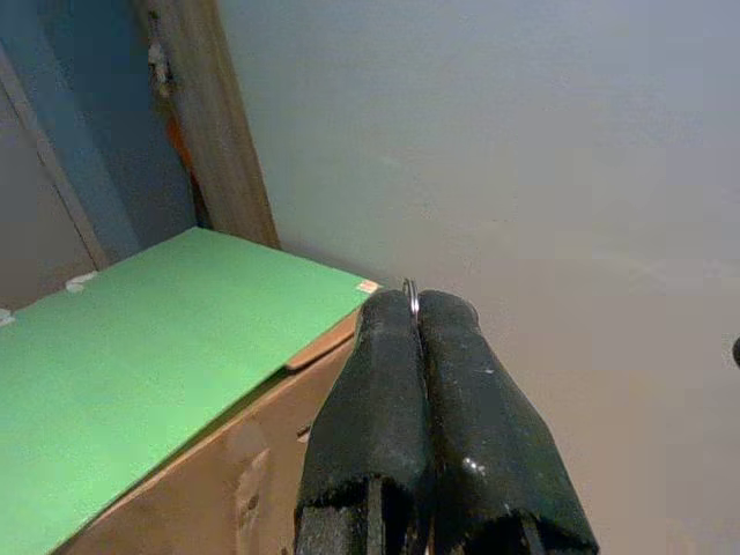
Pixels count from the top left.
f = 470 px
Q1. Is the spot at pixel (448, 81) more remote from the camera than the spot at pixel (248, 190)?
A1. No

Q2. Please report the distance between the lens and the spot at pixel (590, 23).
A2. 35.8 cm

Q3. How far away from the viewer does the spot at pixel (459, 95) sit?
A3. 45.5 cm

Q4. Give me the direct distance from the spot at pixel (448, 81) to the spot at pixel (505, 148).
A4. 8.6 cm

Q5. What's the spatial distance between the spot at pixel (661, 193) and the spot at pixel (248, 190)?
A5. 62.2 cm

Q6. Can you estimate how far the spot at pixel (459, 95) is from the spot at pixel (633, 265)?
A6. 22.8 cm

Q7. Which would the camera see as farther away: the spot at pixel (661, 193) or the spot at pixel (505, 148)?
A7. The spot at pixel (505, 148)

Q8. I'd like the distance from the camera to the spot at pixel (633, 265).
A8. 43.0 cm

